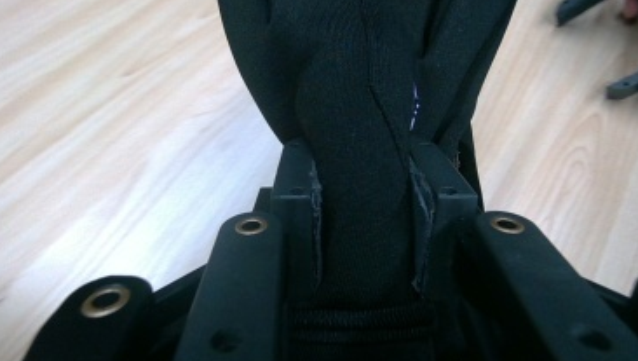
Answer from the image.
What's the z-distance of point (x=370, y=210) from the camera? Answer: about 3.8 inches
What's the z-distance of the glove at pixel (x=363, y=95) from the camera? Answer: about 3.8 inches
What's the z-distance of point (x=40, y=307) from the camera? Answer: about 8.0 inches
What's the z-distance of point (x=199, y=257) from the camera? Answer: about 8.7 inches
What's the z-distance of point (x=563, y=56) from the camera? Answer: about 12.7 inches
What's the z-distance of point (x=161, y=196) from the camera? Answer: about 9.3 inches
